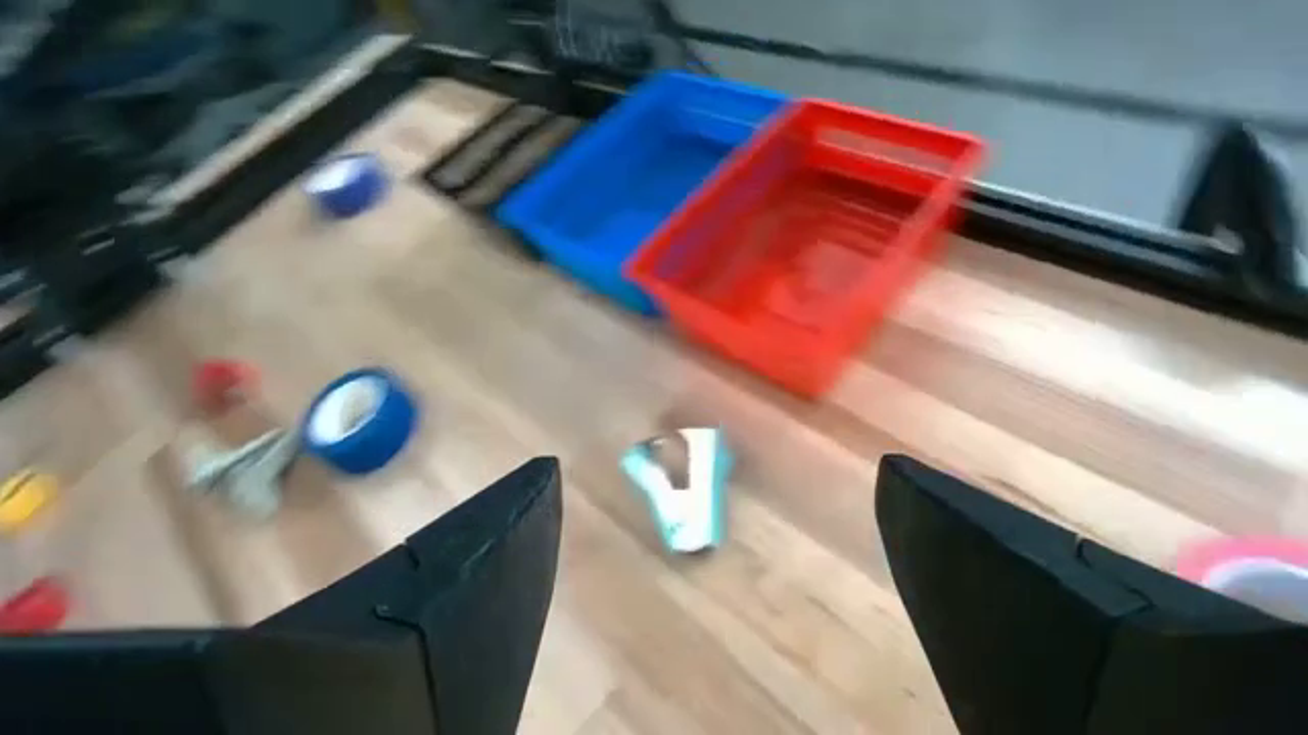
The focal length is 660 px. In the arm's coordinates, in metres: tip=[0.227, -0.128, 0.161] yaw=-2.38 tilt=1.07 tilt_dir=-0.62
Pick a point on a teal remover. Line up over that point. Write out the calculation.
Teal remover: pixel (679, 491)
Going straight down, the gripper lands at: (856, 712)
Error right in the picture: about -0.059 m
Error up in the picture: about 0.091 m
Picture right, in the arm's axes = (cos(yaw), sin(yaw)) = (cos(-2.38), sin(-2.38)) = (-0.724, -0.690)
Picture up, in the arm's axes = (-sin(yaw), cos(yaw)) = (0.690, -0.724)
Move = error right * picture right + error up * picture up = -0.059 * (-0.724, -0.690) + 0.091 * (0.690, -0.724) = (0.106, -0.025) m
Target = tip + move = (0.227, -0.128) + (0.106, -0.025) = (0.333, -0.153) m
Length of the move = sqrt(0.106^2 + (-0.025)^2) = 0.109 m
Already lined up (within 0.02 m)? 0.109 >= 0.02, so no
